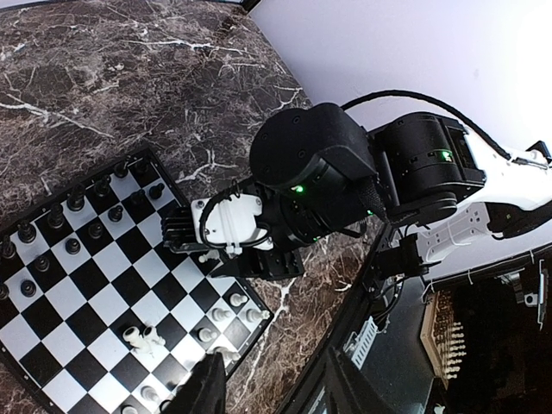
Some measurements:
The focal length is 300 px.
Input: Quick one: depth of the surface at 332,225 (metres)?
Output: Relative to the camera, the surface at 332,225 sits at a depth of 0.251 m.
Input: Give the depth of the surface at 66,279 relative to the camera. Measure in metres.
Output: The estimated depth of the surface at 66,279 from the camera is 0.233 m.
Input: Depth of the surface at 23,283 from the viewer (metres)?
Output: The distance between the camera and the surface at 23,283 comes out to 0.199 m.
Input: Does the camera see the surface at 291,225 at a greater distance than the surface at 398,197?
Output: Yes
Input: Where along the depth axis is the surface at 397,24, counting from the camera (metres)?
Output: In camera coordinates, the surface at 397,24 has a depth of 0.570 m.
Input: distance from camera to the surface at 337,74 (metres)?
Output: The range from the camera to the surface at 337,74 is 0.709 m.
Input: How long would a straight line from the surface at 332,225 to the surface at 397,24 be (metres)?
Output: In the real scene, the surface at 332,225 and the surface at 397,24 are separated by 0.612 m, point to point.
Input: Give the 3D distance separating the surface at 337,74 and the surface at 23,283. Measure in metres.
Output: In the real scene, the surface at 337,74 and the surface at 23,283 are separated by 0.773 m, point to point.
